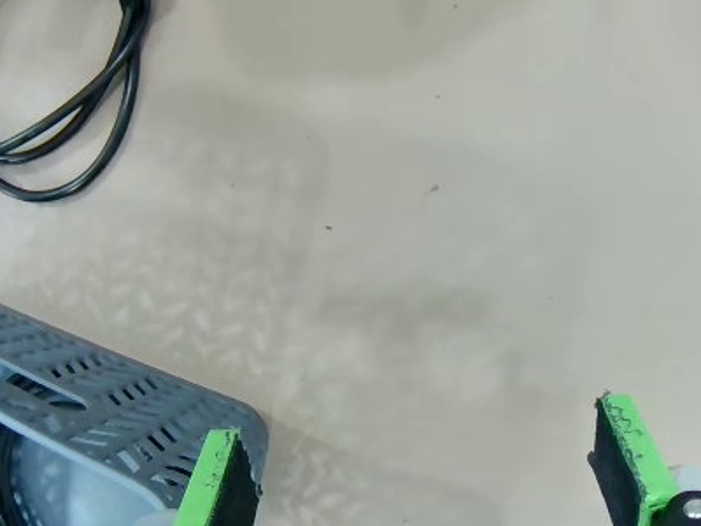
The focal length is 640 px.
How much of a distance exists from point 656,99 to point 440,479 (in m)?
0.215

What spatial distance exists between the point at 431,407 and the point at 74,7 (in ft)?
0.960

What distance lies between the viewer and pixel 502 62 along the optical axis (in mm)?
284

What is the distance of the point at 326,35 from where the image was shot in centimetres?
29.7

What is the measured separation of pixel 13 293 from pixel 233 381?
0.147 m

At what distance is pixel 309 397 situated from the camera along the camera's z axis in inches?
12.23

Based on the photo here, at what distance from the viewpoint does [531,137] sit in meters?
0.284

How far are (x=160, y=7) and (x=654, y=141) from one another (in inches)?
10.34

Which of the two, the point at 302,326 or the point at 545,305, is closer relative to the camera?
the point at 545,305

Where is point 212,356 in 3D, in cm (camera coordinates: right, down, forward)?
(-7.1, 4.8, 31.8)

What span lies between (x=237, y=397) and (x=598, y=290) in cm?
18.7

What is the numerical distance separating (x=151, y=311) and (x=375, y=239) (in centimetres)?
12.4

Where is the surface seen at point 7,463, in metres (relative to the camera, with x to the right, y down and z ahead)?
(-0.210, 0.122, 0.334)

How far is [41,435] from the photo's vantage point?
0.199m

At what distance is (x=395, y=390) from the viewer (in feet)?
0.995

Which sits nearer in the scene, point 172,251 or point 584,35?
point 584,35

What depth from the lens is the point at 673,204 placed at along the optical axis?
10.81 inches

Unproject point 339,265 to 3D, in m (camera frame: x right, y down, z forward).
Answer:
(-0.006, 0.001, 0.303)

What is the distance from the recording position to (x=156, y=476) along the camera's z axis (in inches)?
8.25

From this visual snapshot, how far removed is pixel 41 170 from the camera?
0.329 meters
